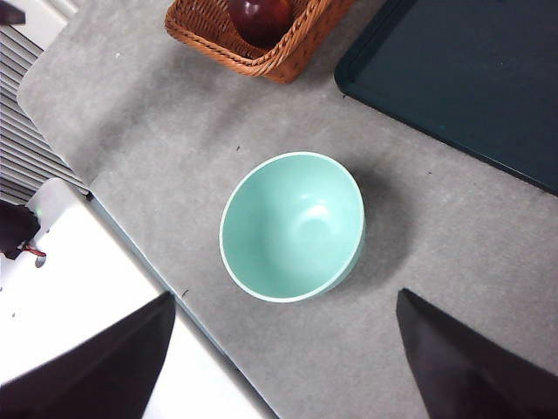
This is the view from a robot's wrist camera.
Operator: From the jaws, how far left or right is the bowl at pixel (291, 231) (cm)?
Robot: Roughly 0.5 centimeters right.
Operator: Compared with the jaws, is the basket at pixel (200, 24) on the left or the right?
Robot: left
Operator: For alignment with the dark tray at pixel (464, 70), how should the TCP move sideways and vertically in the tool frame (cm)?
Robot: 15.2 centimeters right and 6.0 centimeters up in the gripper's frame.
